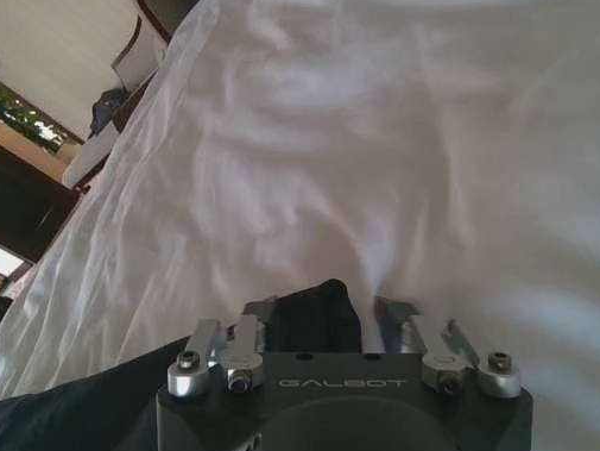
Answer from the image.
Prompt: Looking at this photo, what's the depth of pixel (581, 142)? Report lengths in mm.
Response: 177 mm

Prompt: Can you tell if pixel (520, 110) is closer to the camera than pixel (201, 7)?
Response: yes

Prompt: Tell me: pixel (349, 23) or pixel (376, 324), which is nearer the camera?
Response: pixel (376, 324)

